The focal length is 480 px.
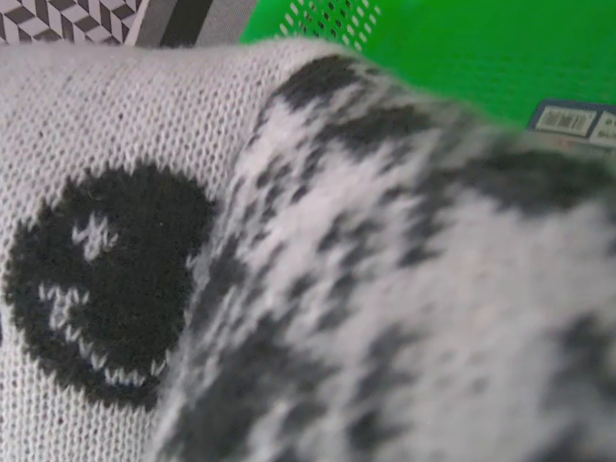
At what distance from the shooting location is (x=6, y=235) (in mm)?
118

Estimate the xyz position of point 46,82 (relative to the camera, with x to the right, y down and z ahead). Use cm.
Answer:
(-7.6, -4.1, 13.1)

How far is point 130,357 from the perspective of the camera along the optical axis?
0.394ft

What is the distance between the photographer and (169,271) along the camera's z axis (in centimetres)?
12.2

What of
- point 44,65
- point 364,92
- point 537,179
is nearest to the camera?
point 537,179

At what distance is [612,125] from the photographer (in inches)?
11.92

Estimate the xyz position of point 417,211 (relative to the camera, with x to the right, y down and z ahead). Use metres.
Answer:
(0.014, -0.002, 0.072)

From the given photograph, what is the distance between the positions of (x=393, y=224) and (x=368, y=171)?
1.4 centimetres

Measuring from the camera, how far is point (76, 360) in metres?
0.118

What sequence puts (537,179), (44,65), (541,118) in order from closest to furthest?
(537,179) → (44,65) → (541,118)

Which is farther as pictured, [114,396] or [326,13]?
[326,13]

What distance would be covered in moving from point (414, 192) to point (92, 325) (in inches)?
3.51

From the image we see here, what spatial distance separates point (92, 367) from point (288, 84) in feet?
0.282

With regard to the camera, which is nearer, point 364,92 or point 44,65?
point 364,92

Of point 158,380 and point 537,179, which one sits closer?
point 537,179

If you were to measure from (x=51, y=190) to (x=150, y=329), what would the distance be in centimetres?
4.5

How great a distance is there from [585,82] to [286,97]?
254 mm

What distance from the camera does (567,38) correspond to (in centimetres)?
33.5

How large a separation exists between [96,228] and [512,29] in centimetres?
31.6

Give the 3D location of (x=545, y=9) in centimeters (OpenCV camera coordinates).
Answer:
(13.7, -12.4, 34.9)

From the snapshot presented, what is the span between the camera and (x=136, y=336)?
120 millimetres

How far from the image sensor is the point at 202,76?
133mm

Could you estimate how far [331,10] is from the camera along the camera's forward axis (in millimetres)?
367
